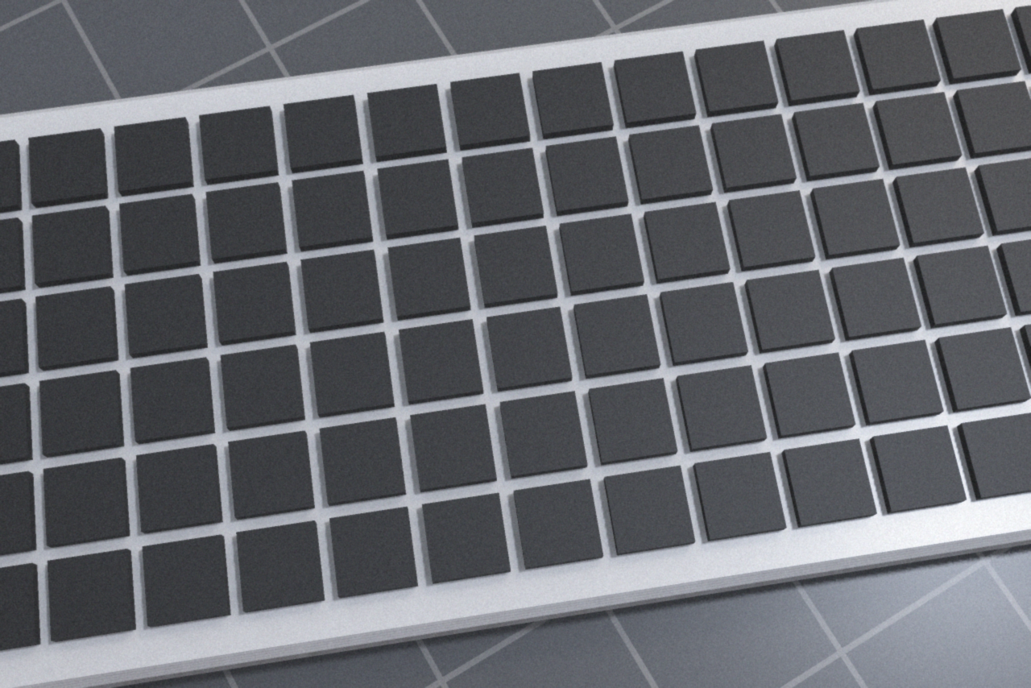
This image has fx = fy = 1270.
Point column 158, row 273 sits 27.8 cm from the camera.
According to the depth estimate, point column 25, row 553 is 26.0 cm from the camera.
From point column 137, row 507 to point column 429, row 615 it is 6.5 cm.
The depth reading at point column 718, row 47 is 29.3 cm.
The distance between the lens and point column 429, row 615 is 25.7 cm.
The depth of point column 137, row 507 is 26.3 cm.
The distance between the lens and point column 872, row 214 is 28.1 cm.
